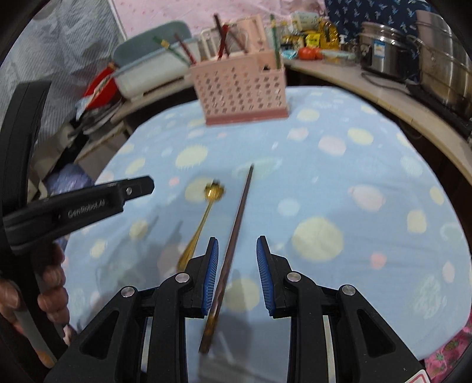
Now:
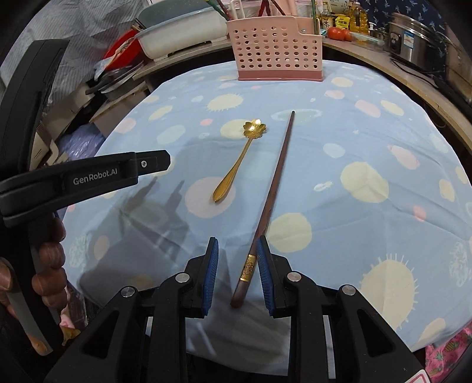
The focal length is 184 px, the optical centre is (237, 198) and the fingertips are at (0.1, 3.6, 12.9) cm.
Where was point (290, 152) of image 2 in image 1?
[246, 216]
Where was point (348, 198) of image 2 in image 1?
[298, 259]
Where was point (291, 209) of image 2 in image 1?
[243, 275]
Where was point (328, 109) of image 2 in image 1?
[289, 154]
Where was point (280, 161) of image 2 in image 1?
[236, 227]
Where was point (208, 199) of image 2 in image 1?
[175, 267]
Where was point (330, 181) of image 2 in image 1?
[281, 244]
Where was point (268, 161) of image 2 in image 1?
[225, 228]
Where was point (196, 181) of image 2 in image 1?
[165, 248]
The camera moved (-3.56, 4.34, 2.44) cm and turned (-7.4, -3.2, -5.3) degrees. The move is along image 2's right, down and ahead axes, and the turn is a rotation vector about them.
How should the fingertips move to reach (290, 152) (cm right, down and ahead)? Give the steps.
Match in image 1: (246, 216)
Lens distortion: too large to triangulate
Depth by eye ≈ 18.5 cm
Right of the camera ≈ 5.7 cm
Down from the camera ≈ -4.9 cm
From the fingertips = (right, down, depth) − fingertips = (5.7, -4.9, 18.5) − (0.1, 3.6, 12.9) = (5.6, -8.5, 5.6) cm
If I closed now, would that point be between the fingertips? no
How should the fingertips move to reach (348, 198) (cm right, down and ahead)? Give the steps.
Match in image 1: (298, 259)
Lens distortion: too large to triangulate
Depth by eye ≈ 14.1 cm
Right of the camera ≈ 9.8 cm
Down from the camera ≈ 0.0 cm
From the fingertips = (right, down, depth) − fingertips = (9.8, 0.0, 14.1) − (0.1, 3.6, 12.9) = (9.7, -3.6, 1.2) cm
If I closed now, would that point be between the fingertips? no
